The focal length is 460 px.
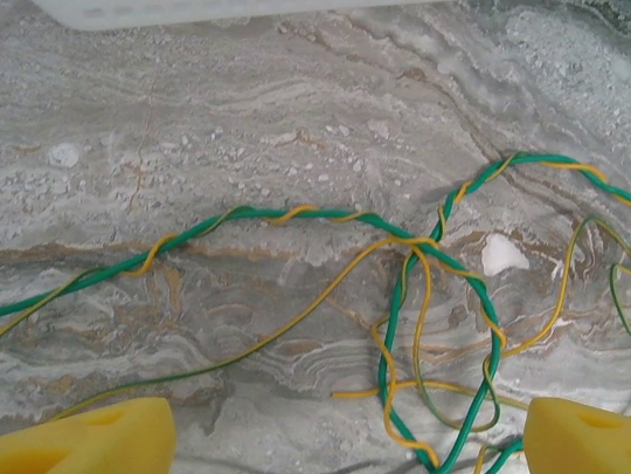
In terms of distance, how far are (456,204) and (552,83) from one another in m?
0.085

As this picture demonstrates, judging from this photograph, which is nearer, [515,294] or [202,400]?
[202,400]

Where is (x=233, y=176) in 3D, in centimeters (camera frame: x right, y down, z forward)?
(-3.2, -2.4, 18.5)

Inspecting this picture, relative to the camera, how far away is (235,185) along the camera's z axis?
7.26 inches

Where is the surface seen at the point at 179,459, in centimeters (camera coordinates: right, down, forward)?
(-4.6, 7.6, 15.6)

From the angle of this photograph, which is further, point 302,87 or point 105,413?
point 302,87

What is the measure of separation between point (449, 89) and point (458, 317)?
10.4 cm

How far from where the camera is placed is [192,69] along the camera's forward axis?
0.642ft

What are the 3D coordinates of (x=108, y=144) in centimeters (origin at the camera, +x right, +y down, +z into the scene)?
(-8.0, -3.6, 18.3)

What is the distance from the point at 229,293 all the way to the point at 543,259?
13.3 cm

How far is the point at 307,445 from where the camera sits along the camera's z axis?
16.1 cm

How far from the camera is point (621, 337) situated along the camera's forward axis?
18.7cm

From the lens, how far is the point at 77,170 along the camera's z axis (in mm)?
179

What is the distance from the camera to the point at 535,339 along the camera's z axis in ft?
0.555

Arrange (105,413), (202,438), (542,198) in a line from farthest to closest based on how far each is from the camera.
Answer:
(542,198), (202,438), (105,413)

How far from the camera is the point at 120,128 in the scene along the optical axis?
18.5cm

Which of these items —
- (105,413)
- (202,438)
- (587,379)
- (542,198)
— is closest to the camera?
(105,413)

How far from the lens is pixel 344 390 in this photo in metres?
0.168

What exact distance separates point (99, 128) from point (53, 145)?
0.018m

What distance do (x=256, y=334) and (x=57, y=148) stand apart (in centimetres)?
10.4

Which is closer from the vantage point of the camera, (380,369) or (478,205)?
(380,369)

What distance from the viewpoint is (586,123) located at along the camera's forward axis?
214 millimetres

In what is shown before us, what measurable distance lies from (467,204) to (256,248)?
0.092 m
